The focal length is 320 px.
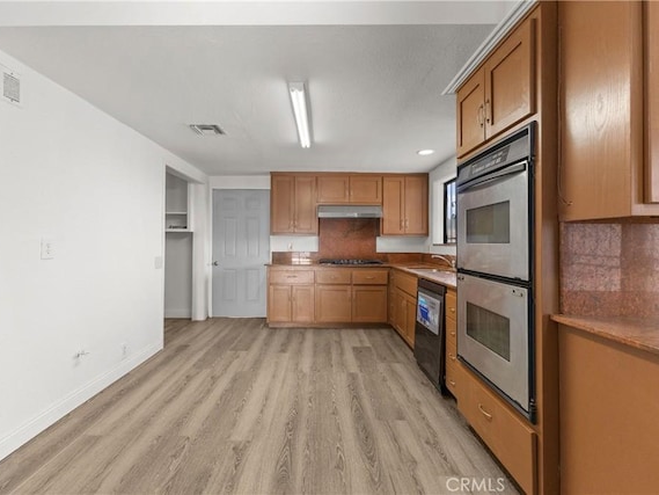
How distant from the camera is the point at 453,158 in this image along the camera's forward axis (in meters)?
4.02

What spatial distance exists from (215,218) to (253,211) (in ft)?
1.97

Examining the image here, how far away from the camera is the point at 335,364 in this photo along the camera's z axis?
3148mm

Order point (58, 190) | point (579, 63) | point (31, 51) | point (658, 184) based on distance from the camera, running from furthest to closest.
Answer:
point (58, 190)
point (31, 51)
point (579, 63)
point (658, 184)

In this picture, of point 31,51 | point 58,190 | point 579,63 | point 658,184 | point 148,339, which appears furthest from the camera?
point 148,339

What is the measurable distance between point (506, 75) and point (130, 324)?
3.44 m

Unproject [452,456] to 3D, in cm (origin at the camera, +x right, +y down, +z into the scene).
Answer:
(67, 115, 181)

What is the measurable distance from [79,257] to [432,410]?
2801mm

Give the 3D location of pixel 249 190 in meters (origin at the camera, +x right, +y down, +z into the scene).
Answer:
(-1.29, -0.91, 5.09)

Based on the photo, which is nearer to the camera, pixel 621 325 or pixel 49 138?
pixel 621 325

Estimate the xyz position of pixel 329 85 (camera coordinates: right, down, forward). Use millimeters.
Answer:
(-5, -1104, 2187)

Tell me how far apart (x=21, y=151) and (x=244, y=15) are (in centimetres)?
156

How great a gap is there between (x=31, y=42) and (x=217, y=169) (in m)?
2.98

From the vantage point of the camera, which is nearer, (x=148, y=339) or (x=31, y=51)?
(x=31, y=51)

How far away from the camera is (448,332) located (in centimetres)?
247

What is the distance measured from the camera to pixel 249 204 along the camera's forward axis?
16.7ft

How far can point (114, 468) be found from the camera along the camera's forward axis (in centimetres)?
163

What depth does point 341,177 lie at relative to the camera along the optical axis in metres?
4.86

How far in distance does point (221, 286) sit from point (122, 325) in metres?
2.23

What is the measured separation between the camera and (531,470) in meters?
1.38

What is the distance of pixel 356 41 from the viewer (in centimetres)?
174

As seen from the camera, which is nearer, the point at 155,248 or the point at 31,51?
the point at 31,51

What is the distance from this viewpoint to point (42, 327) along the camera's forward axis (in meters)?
1.99
